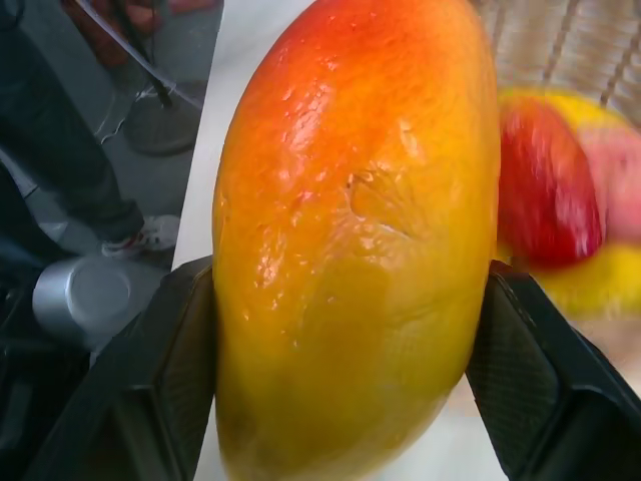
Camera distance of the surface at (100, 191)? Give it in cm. 90.0 cm
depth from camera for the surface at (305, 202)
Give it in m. 0.061 m
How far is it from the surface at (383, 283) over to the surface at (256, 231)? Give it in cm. 2.1 cm
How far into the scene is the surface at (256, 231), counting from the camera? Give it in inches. 2.5 in
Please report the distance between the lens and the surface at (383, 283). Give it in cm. 5.9 cm
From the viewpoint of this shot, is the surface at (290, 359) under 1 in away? no
